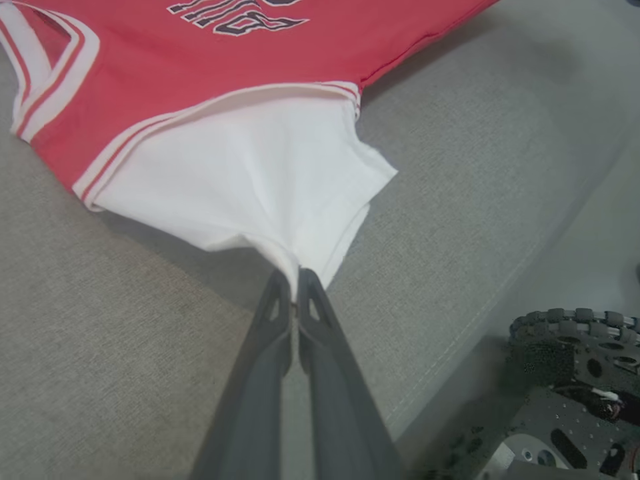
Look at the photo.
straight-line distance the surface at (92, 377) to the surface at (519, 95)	38 cm
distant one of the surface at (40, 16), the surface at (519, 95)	the surface at (519, 95)
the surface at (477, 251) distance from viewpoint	23 cm
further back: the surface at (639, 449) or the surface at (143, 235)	the surface at (639, 449)
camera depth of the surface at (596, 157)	30 cm
